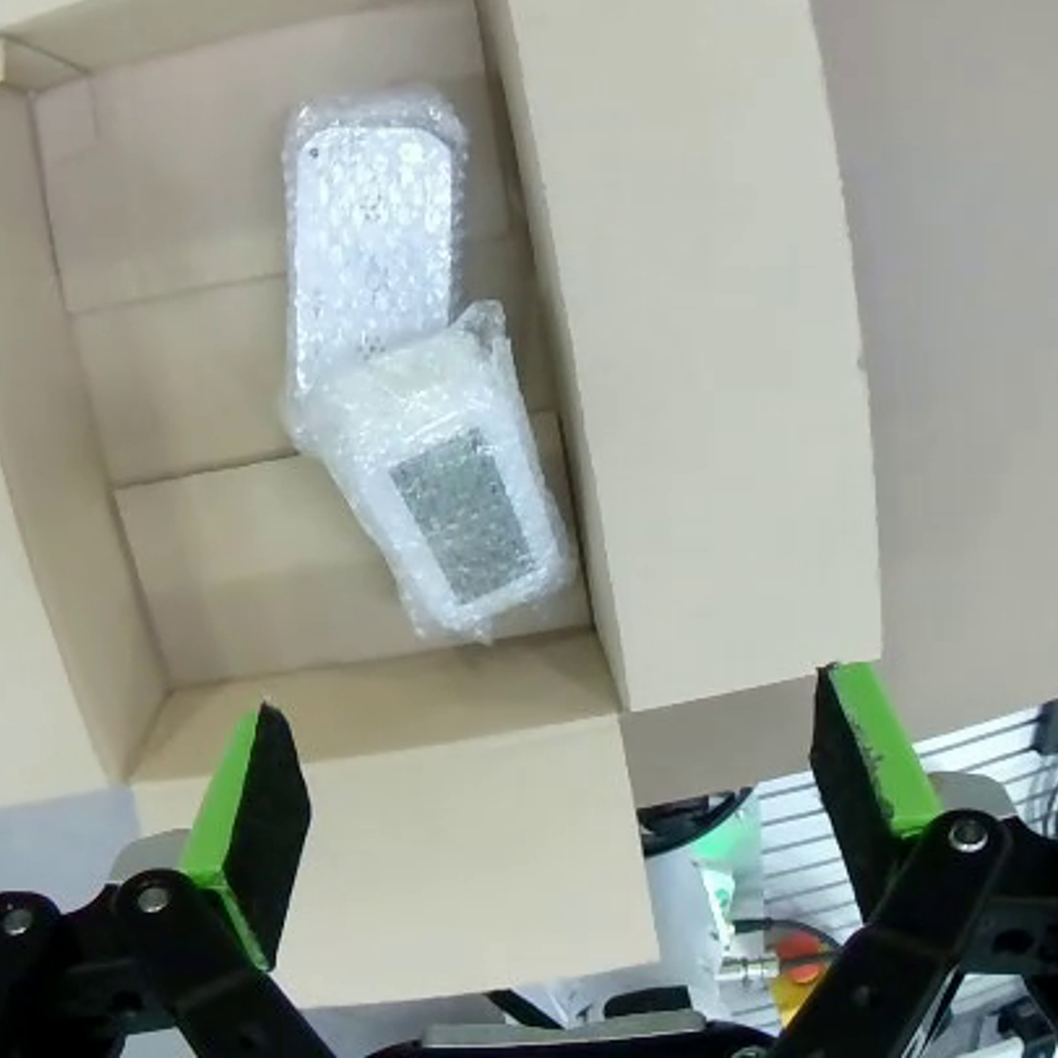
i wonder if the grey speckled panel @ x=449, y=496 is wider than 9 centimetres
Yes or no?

No

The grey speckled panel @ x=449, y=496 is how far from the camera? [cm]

40.1 centimetres

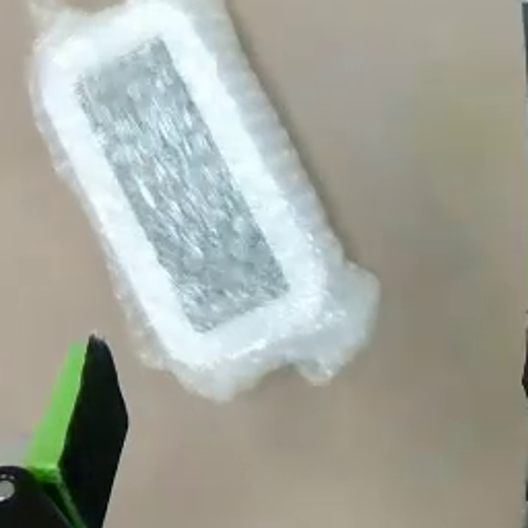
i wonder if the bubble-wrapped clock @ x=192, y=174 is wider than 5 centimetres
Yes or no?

Yes

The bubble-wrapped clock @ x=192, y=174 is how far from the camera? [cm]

27.0 centimetres

